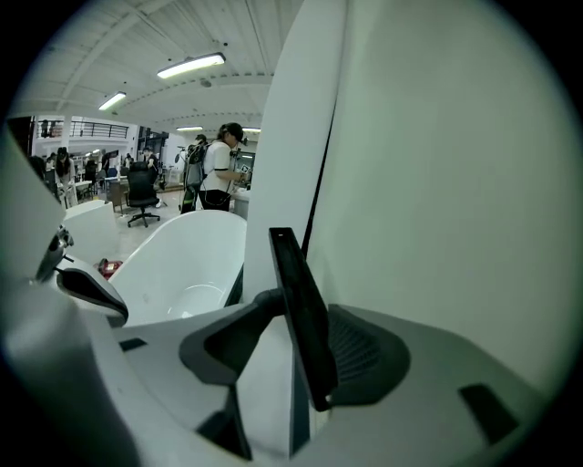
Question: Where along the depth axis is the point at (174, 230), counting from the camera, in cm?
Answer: Maybe 81.8 cm.

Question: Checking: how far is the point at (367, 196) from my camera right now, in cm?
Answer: 12.8 cm from the camera.

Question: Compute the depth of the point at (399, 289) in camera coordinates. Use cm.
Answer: Depth: 7.1 cm.

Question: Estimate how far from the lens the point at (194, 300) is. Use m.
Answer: Approximately 0.773 m.

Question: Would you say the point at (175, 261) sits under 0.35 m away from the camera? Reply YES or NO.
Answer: NO

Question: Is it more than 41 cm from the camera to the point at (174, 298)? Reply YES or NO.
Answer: YES

